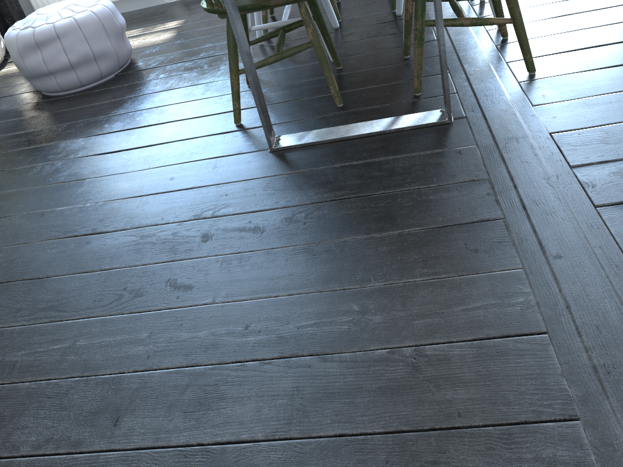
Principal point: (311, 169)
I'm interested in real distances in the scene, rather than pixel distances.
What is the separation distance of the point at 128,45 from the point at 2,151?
918 mm

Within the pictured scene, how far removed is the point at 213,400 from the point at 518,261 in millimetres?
710

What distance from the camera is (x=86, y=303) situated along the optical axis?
4.56ft

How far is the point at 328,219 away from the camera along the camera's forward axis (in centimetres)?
146

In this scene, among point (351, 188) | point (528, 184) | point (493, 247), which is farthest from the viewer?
point (351, 188)

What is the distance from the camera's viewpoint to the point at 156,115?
231cm

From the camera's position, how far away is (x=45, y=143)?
2.32m

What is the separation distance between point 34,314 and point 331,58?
59.8 inches

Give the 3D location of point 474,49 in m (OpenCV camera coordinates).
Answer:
(0.65, -0.48, 2.14)

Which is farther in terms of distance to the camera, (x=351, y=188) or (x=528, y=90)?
(x=528, y=90)

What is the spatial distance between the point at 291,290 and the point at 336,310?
133 millimetres

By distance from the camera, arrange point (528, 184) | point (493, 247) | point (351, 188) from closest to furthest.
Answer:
point (493, 247), point (528, 184), point (351, 188)

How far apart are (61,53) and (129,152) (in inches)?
37.4

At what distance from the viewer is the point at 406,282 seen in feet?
3.97

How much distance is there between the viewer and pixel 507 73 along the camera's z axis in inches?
75.4

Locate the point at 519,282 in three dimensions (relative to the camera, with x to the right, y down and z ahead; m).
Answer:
(0.44, 0.24, 1.14)

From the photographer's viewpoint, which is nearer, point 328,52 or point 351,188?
point 351,188

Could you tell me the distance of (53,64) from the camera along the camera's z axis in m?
2.68

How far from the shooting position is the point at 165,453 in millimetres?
992

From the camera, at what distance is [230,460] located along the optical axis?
0.95 meters

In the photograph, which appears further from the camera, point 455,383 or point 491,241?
point 491,241

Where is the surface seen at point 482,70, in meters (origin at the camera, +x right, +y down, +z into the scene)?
(0.63, -0.36, 1.97)

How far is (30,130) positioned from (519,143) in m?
2.14
